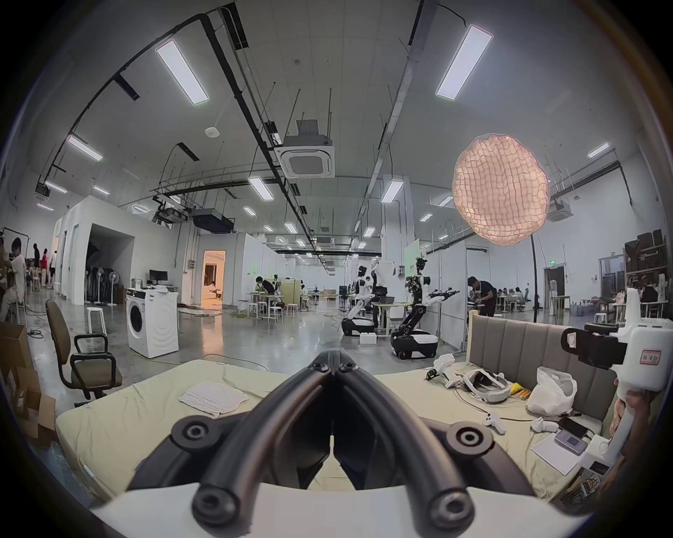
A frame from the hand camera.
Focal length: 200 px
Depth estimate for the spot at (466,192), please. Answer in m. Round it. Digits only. 1.31
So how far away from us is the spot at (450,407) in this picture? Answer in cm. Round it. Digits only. 66
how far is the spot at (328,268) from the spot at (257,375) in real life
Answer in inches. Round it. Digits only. 290
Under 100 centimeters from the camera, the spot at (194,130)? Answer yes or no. No.
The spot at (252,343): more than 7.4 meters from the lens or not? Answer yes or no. No.
